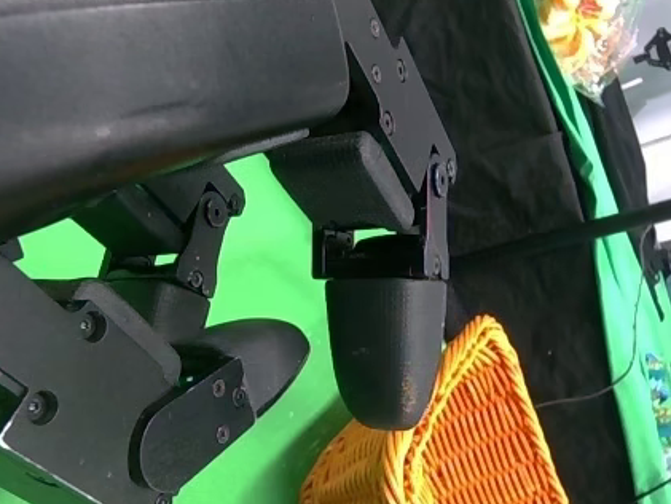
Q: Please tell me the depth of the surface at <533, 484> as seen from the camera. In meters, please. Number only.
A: 0.414
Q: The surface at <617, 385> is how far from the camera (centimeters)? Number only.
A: 84.1
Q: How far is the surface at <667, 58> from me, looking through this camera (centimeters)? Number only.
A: 121.9
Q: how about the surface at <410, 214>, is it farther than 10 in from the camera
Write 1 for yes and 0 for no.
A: 0
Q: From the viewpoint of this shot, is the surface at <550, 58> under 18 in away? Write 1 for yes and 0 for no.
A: 0
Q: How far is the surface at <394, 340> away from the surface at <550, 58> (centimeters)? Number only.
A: 75.0
